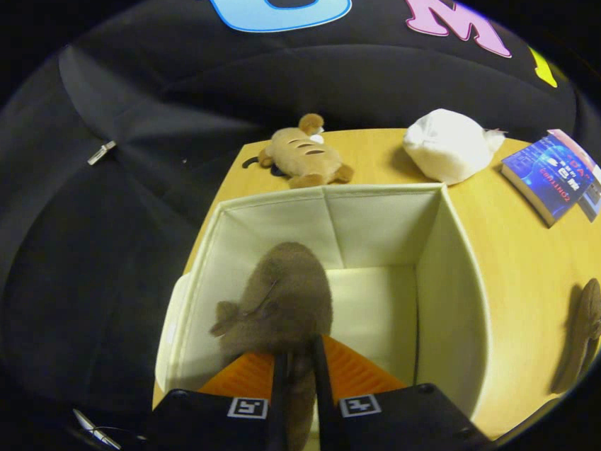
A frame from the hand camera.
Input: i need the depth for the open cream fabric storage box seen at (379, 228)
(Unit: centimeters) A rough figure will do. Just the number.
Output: 21
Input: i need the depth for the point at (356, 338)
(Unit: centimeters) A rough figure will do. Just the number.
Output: 24
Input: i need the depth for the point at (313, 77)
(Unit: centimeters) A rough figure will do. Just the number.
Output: 45
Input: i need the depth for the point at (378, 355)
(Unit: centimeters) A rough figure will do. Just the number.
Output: 22
